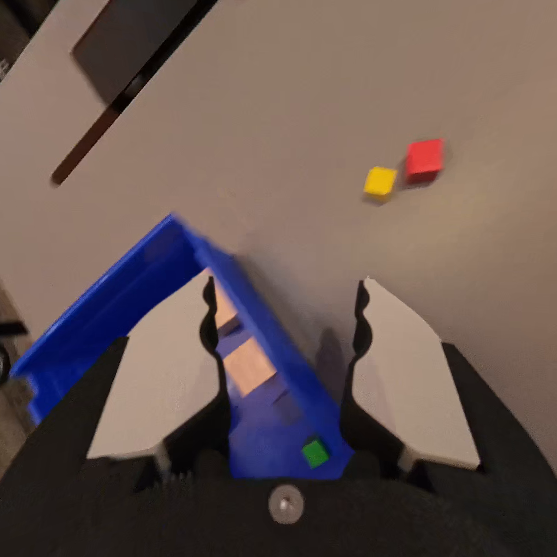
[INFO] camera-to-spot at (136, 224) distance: 36.0 centimeters
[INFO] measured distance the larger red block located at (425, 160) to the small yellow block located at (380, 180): 3.7 centimeters
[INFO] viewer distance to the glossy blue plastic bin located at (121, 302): 27.6 centimeters
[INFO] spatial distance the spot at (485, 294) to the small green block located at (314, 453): 20.8 centimeters
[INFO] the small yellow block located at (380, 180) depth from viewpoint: 26.0 centimeters
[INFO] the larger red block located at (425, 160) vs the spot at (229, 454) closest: the larger red block located at (425, 160)
